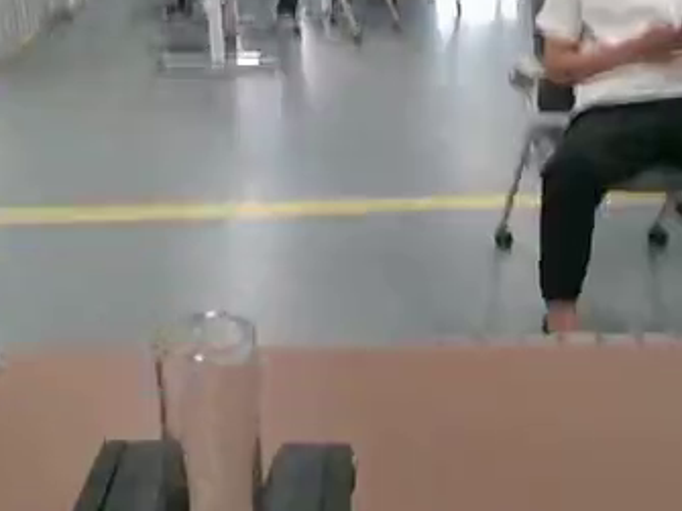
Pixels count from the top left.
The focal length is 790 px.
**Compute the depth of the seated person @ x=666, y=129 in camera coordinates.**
Its depth is about 191.6 cm.

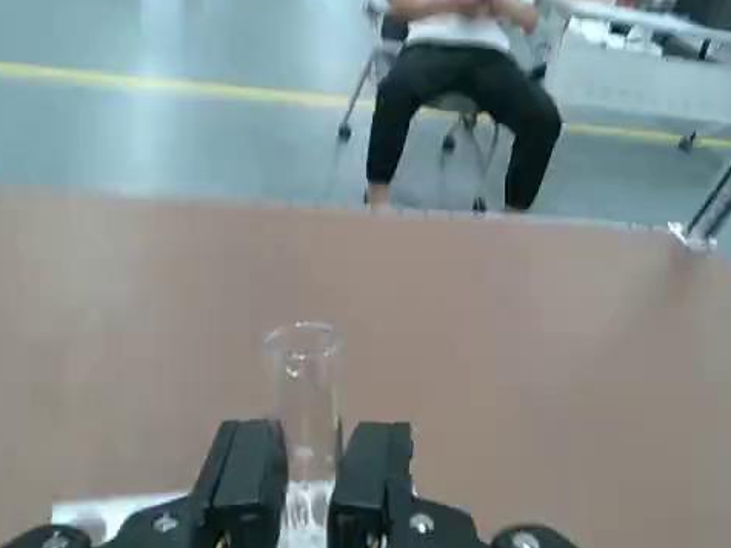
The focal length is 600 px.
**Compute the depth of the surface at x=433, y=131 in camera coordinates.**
Its depth is about 283.4 cm.

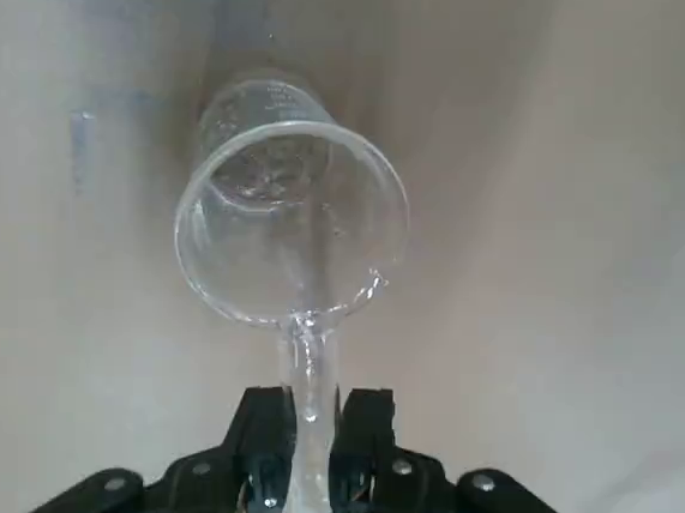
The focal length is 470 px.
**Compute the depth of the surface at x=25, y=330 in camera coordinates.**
Its depth is about 24.9 cm.

